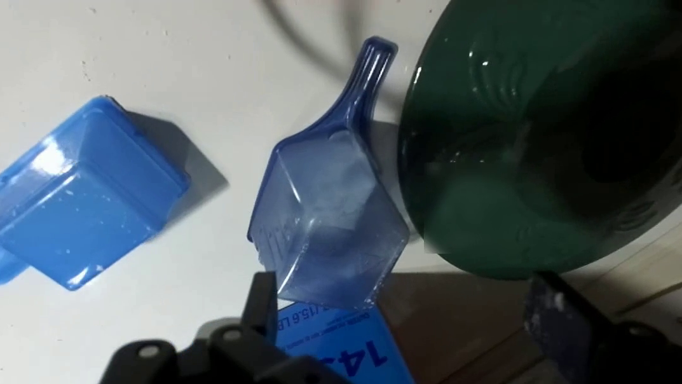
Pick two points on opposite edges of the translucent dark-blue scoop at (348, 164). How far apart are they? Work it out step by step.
Actual size ≈ 13.7 cm
Edge pixels: (306, 303), (387, 40)
Size in the image = √((387 − 306)² + (303 − 40)²) = 275 px
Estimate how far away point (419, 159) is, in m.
0.268
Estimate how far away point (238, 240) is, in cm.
27.9
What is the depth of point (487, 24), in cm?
23.0
